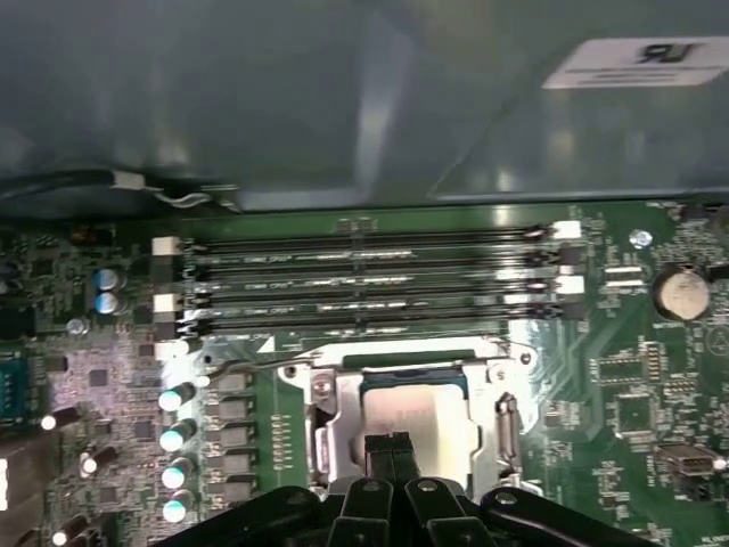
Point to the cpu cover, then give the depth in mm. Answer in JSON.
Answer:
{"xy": [332, 393], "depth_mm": 175}

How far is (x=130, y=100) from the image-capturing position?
86 millimetres

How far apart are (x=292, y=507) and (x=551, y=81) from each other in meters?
0.10

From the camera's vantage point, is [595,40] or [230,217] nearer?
[595,40]

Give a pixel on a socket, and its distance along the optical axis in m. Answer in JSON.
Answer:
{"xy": [416, 424], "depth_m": 0.172}

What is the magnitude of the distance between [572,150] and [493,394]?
3.79 inches

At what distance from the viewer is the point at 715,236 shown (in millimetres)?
188

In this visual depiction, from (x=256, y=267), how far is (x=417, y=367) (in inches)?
2.89

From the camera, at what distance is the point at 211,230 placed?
17.7 centimetres

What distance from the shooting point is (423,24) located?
64 mm

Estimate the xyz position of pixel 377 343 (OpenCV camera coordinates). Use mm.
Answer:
(6, 26, 178)

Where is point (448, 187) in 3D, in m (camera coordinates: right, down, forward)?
(0.031, -0.032, 0.160)

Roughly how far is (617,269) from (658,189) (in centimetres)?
3.5

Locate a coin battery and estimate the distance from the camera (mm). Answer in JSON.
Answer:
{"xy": [682, 292], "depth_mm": 181}

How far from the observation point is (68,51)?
0.07m

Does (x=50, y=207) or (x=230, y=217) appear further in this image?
(x=230, y=217)

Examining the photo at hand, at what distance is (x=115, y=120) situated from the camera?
94 mm

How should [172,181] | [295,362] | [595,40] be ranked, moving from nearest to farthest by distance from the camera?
[595,40], [172,181], [295,362]

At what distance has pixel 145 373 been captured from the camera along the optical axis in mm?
176

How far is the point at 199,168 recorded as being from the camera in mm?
130
